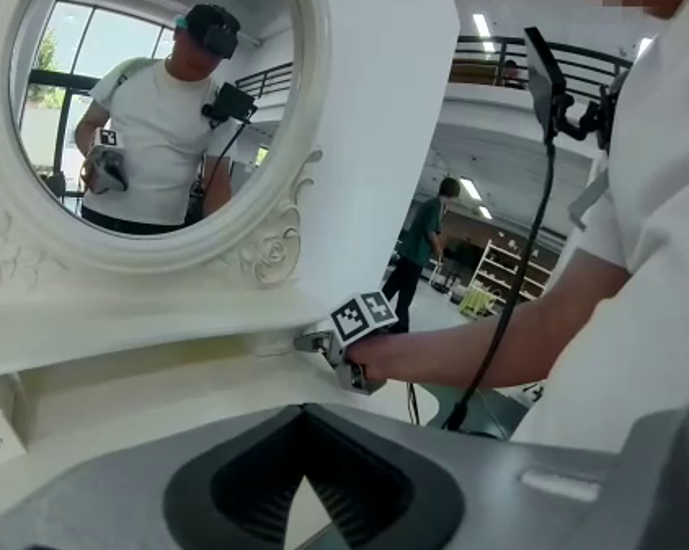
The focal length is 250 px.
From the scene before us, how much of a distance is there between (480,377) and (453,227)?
17.381ft

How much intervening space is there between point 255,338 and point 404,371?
280mm

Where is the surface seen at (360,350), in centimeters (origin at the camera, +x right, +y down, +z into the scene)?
(2.7, 11.8, 38.1)

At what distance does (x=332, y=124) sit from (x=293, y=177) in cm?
17.0

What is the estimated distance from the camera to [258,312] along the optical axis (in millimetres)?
443

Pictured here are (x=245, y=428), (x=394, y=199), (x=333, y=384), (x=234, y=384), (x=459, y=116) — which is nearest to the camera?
(x=245, y=428)

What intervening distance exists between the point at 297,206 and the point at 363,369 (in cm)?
35.8

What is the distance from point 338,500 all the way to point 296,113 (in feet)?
1.75

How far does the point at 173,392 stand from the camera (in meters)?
0.29

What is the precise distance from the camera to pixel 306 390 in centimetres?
42.4

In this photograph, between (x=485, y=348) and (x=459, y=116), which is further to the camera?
(x=459, y=116)

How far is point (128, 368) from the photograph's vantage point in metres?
0.28

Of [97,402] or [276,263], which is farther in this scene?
[276,263]

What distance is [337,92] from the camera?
483 mm

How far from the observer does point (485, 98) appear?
7.299ft

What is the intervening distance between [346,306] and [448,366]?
0.17 meters

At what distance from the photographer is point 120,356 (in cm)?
28.6

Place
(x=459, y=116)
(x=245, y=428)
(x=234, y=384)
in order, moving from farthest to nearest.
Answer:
(x=459, y=116)
(x=234, y=384)
(x=245, y=428)

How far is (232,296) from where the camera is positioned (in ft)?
1.51

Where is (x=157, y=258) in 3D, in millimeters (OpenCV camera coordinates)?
(-284, -29, 309)

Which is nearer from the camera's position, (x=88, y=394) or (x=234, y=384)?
(x=88, y=394)

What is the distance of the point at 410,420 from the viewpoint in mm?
448

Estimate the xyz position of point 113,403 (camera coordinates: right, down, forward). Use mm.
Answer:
(-307, 178, 216)
